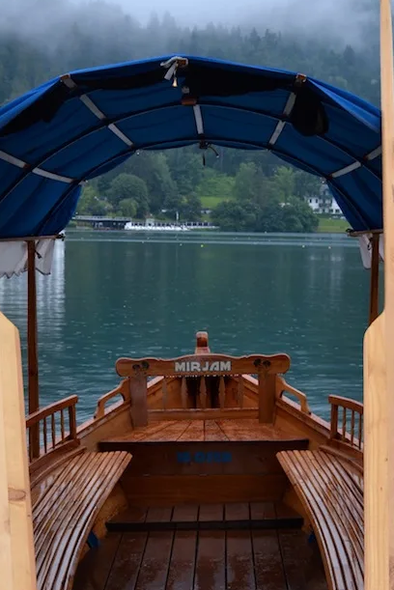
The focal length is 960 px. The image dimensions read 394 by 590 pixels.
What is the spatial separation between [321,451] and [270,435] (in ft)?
2.68

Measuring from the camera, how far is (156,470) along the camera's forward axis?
356 inches

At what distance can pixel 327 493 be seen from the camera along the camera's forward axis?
7.51 m

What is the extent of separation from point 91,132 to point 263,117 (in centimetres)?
121

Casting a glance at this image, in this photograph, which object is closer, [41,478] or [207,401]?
[41,478]

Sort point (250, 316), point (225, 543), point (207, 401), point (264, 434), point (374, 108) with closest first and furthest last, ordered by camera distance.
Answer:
point (374, 108), point (225, 543), point (264, 434), point (207, 401), point (250, 316)

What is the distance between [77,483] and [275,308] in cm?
3743

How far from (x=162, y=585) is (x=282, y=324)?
3234 cm

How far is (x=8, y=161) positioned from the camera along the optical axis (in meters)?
6.46

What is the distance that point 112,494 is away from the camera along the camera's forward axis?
28.2ft

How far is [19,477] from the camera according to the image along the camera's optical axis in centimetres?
412

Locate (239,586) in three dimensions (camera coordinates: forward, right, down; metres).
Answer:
(6.87, 0.31, 2.11)

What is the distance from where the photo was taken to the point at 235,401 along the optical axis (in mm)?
12355

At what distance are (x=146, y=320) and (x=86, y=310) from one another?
380 cm

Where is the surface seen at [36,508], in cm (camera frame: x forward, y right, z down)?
(737, -125, 166)

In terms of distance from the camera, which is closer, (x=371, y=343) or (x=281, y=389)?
(x=371, y=343)

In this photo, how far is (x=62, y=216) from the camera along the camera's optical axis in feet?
29.8

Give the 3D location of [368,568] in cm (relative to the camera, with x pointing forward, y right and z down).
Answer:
(397, 72, 114)

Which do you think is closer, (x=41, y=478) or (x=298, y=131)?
(x=298, y=131)

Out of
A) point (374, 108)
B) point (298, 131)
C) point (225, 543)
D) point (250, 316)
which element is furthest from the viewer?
point (250, 316)

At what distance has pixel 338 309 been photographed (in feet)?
144

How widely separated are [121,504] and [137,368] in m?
1.95

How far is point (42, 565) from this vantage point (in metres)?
6.22
